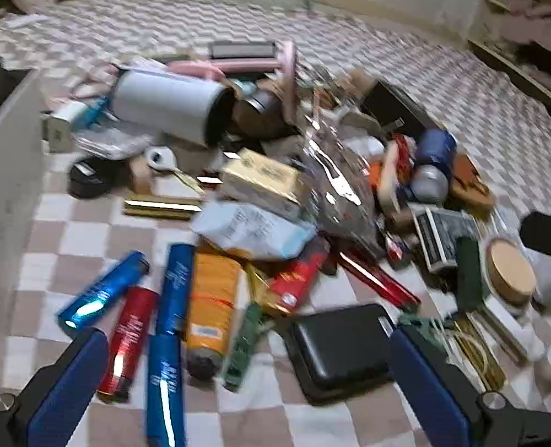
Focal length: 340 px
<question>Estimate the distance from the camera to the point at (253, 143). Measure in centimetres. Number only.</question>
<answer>37.2</answer>
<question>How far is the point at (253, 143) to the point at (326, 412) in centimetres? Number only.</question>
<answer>28.5</answer>
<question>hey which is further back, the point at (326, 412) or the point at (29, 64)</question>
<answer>point at (29, 64)</answer>
